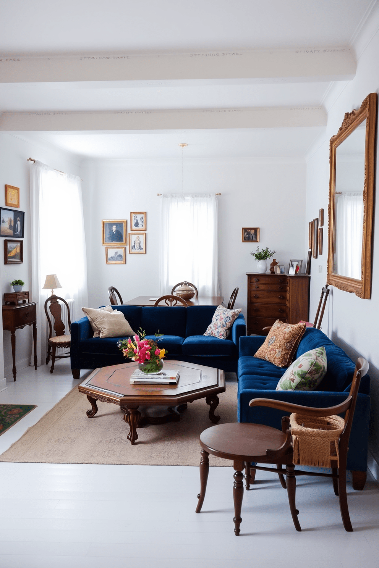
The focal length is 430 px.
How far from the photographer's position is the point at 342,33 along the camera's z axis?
328 cm

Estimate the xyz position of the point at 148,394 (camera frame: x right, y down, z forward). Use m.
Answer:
(-0.33, 0.89, 3.46)

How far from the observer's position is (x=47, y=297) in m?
6.29

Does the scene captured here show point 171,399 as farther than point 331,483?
Yes

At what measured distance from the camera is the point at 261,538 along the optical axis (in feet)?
7.43

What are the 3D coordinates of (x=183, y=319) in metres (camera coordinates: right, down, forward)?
(-0.08, 0.48, 5.77)

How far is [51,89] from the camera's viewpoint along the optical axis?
426 centimetres

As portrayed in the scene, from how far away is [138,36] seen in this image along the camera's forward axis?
11.0ft

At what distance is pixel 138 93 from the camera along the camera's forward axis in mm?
4473

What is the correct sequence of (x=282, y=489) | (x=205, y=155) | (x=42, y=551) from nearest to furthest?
(x=42, y=551), (x=282, y=489), (x=205, y=155)

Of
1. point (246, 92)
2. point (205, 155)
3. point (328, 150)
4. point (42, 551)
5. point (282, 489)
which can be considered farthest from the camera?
point (205, 155)

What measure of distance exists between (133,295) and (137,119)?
357cm

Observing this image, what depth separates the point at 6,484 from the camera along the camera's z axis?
2807 mm

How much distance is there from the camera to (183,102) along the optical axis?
475cm

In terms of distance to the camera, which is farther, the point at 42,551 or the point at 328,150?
the point at 328,150

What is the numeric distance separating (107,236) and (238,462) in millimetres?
6162

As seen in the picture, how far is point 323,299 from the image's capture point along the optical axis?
507 centimetres

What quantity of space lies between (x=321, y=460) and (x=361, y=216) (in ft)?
6.12

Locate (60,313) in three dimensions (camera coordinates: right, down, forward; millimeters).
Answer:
(-1823, 423, 6074)

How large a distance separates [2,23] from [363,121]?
277 cm

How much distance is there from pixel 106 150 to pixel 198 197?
1.77 m

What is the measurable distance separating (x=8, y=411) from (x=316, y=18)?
166 inches

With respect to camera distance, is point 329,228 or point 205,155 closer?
point 329,228
